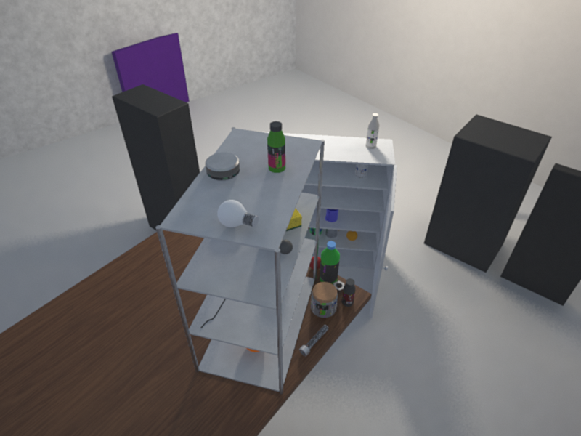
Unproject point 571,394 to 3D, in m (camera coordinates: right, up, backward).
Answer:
(1.409, -0.884, -2.133)

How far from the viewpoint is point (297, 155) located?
114.9cm

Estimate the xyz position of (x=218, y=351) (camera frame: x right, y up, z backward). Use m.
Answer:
(-0.232, -0.428, -1.364)

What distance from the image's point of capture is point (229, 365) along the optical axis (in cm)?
132.6

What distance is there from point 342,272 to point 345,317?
1.286 meters

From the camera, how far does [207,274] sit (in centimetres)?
108.9

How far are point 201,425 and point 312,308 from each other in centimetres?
50.5

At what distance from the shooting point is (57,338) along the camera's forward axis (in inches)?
55.41

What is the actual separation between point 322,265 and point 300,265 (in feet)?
0.578

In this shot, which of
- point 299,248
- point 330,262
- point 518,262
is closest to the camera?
point 299,248

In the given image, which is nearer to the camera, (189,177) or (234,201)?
(234,201)

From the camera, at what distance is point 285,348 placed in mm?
1372

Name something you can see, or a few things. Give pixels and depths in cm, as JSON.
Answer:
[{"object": "bulb", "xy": [235, 214], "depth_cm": 89.1}, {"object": "bolt", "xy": [306, 347], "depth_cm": 134.6}, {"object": "jar", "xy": [324, 299], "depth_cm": 141.1}, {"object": "can", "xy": [222, 166], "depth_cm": 104.7}]

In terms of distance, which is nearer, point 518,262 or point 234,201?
point 234,201

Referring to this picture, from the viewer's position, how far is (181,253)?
5.598 ft

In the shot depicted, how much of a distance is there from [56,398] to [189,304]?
1.566 ft

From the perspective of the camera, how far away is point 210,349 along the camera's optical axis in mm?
1370

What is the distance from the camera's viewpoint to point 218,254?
1.142m
